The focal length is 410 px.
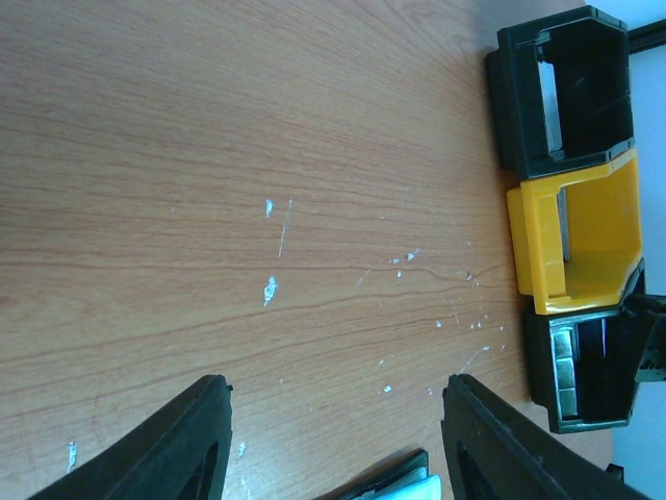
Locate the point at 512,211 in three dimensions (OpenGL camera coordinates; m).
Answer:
(0.170, 0.036, -0.377)

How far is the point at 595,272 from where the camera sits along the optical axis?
42.5 cm

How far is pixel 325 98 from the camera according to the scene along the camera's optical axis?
0.218 metres

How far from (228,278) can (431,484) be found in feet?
0.597

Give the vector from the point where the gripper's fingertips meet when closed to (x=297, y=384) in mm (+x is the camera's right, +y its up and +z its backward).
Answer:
(-17, -31, -105)

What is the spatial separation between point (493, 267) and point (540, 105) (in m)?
0.141

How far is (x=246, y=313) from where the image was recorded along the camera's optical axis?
0.181 m

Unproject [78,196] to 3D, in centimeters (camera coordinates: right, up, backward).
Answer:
(-8.4, 1.8, -13.6)

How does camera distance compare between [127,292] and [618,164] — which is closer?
[127,292]

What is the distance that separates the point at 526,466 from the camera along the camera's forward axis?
0.059 meters

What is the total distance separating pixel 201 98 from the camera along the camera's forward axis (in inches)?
6.60

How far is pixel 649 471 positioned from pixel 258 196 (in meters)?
0.839

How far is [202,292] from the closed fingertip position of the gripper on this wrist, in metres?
0.091

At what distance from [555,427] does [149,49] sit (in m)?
0.446

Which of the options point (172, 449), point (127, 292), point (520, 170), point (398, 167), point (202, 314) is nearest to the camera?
point (172, 449)

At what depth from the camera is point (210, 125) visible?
17.0 cm

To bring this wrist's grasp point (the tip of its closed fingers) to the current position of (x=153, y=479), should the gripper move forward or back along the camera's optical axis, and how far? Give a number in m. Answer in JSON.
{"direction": "back", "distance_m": 0.034}

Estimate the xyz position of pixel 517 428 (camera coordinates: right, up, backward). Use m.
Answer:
(0.031, -0.029, -0.066)

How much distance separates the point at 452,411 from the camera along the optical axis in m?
0.092

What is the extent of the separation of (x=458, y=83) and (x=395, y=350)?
0.214 meters

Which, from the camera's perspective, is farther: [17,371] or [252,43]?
[252,43]

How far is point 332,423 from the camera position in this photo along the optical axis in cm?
21.6

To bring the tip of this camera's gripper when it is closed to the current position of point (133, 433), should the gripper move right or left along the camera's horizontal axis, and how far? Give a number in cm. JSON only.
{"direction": "left", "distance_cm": 3.3}

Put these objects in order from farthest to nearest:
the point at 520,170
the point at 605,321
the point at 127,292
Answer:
the point at 605,321 → the point at 520,170 → the point at 127,292

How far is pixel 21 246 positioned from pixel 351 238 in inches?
5.92

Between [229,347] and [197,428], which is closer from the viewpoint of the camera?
[197,428]

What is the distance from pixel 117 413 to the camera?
14.3 centimetres
